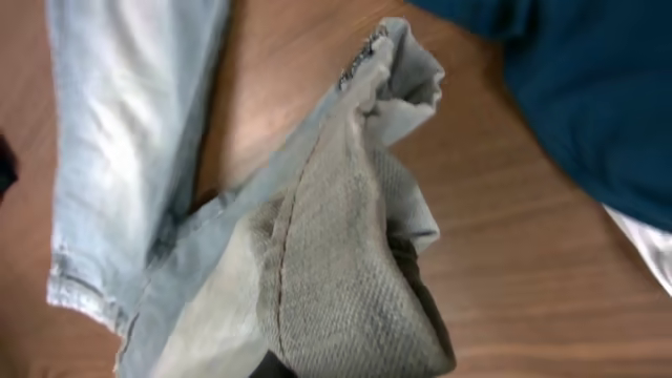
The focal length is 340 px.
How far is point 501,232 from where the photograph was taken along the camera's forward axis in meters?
0.232

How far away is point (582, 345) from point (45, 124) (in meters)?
0.597

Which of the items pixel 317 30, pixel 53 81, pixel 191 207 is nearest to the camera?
pixel 317 30

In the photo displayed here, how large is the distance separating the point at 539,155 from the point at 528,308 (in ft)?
0.357

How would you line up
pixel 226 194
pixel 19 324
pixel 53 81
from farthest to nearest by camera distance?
pixel 19 324 > pixel 53 81 > pixel 226 194

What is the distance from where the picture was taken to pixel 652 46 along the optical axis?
167mm

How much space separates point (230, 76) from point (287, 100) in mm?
58

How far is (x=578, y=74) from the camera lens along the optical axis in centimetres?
18.5

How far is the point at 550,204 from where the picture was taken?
214 mm

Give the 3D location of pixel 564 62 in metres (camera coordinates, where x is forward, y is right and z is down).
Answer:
(0.186, 0.128, -0.069)

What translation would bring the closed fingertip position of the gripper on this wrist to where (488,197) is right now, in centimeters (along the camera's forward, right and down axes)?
(13.4, 10.5, -2.8)

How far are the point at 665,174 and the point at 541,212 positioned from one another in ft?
0.202

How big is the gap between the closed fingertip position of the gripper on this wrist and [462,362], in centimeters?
23.1

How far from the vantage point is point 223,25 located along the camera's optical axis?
0.894 ft

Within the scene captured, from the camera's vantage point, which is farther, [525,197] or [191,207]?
[191,207]

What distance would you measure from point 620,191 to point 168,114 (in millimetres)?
325

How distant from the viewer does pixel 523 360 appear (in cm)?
25.1

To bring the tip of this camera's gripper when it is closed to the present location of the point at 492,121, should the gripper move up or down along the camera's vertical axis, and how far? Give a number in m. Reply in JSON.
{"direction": "up", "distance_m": 0.077}

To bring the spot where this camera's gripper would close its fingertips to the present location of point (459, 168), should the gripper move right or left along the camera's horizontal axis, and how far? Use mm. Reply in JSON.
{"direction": "right", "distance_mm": 86}

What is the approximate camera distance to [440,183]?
9.44 inches

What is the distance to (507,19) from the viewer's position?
191 mm

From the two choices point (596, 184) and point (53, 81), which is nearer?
point (596, 184)

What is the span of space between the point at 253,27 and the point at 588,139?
0.788 ft

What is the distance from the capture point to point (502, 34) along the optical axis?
0.194 metres

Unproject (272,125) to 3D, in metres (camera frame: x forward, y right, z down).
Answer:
(0.284, -0.050, -0.052)

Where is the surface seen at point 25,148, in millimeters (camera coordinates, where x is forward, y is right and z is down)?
(460, -419, -53)

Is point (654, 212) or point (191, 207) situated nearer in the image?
point (654, 212)
